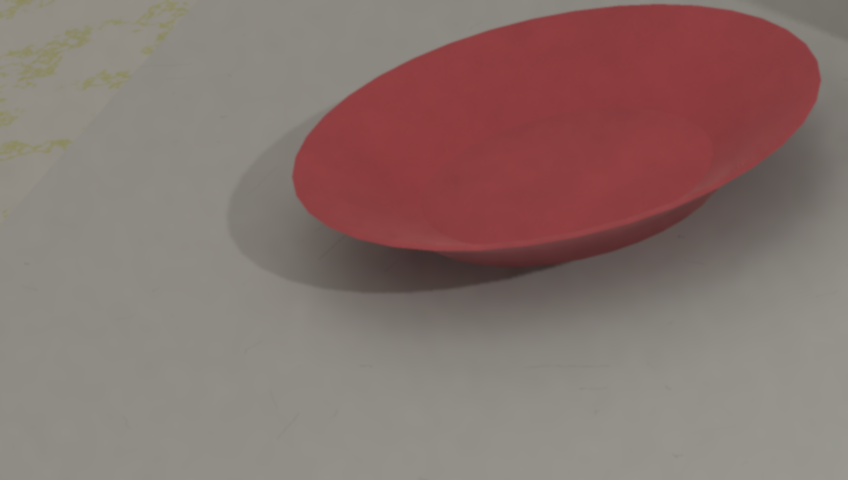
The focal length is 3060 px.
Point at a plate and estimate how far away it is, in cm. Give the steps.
Position in the image: (557, 133)
Edge pixels: (302, 202), (819, 73)
Span in the image = √((819 − 302)² + (202 − 73)²) = 533 px
Physical span ≈ 14.2 cm
Depth = focal length × physical span ÷ span in the image = 3060 × 14.2 ÷ 533 = 81.5 cm
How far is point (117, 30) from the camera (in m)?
3.28
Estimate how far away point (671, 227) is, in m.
0.80
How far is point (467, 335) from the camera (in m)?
0.77
